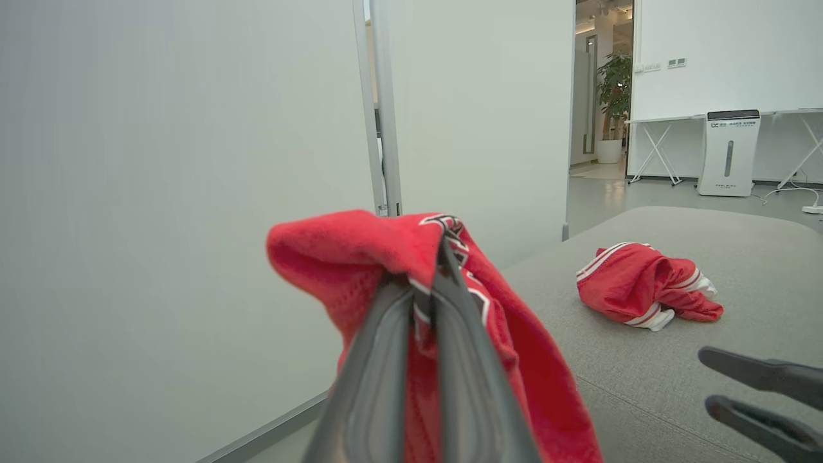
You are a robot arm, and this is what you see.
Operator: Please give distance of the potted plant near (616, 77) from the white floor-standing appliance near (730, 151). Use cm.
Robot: 217.0 cm.
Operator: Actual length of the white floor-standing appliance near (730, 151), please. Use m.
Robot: 0.650 m.
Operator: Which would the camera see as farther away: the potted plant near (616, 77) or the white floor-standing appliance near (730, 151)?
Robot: The potted plant.
